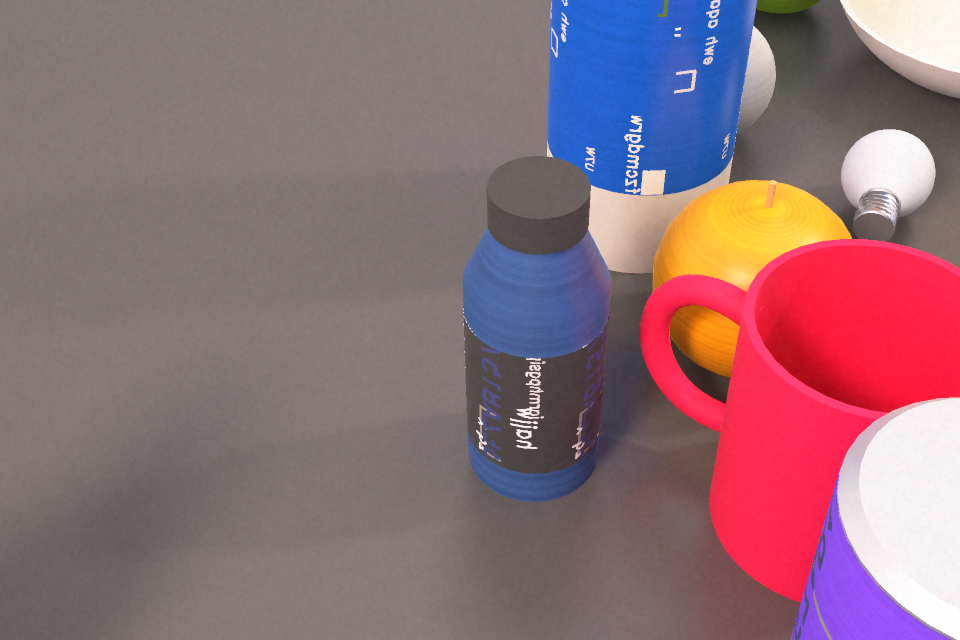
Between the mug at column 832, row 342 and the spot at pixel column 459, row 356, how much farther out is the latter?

6.3 cm

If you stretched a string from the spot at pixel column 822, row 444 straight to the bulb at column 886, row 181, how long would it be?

19.6 cm

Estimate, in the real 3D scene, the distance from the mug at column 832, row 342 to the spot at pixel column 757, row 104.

17.0 cm

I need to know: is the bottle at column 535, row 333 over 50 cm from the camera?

Nope

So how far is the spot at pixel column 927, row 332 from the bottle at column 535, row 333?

12.6 cm

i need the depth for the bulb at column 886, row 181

49.0 cm

